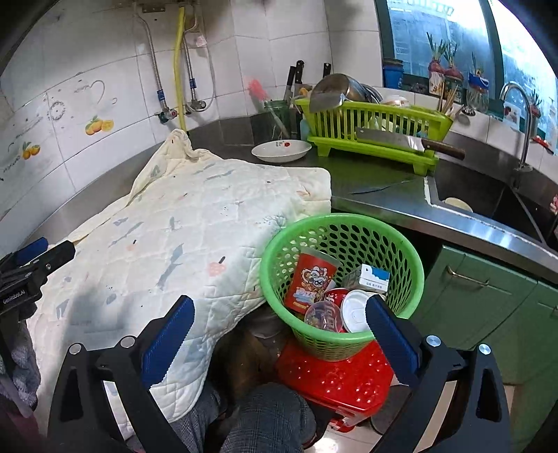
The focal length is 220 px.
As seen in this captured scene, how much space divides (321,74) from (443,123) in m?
0.514

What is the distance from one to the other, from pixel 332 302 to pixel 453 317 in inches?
15.41

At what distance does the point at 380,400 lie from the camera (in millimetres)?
324

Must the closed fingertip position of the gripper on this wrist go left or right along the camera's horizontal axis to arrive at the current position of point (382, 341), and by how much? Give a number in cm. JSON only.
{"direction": "right", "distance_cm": 4.8}

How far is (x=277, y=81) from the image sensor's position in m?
0.776

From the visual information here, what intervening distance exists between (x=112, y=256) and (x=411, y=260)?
1.838 feet

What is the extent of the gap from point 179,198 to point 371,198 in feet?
1.439

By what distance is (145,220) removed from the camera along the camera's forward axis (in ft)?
1.391

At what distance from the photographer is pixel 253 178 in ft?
1.647

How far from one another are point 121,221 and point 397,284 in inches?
25.24

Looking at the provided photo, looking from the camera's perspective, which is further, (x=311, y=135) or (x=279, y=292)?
(x=311, y=135)

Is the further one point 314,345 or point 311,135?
point 311,135

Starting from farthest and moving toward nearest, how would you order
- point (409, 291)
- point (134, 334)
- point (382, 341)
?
point (409, 291) > point (134, 334) > point (382, 341)

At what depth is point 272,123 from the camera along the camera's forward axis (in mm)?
764

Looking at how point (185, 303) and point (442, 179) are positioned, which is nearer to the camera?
point (185, 303)

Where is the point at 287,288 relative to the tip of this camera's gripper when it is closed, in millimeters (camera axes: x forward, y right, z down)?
(296, 18, 66)

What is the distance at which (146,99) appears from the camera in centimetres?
50.7

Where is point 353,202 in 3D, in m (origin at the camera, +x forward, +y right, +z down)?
(0.408, 0.151, -0.070)

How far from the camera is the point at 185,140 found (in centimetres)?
60.2

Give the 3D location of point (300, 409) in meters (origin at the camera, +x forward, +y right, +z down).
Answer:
(0.273, 0.037, 0.289)

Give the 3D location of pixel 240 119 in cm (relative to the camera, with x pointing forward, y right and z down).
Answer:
(73.7, -14.6, -45.8)

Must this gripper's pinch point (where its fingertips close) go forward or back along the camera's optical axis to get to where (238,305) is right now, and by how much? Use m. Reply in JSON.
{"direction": "forward", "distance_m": 0.199}

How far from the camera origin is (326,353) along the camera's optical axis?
357 millimetres

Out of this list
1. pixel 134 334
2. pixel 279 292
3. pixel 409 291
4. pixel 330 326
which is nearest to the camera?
pixel 134 334

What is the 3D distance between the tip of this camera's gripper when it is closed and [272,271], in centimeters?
22.6

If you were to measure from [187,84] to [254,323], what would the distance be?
3.129ft

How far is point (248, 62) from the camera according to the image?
618mm
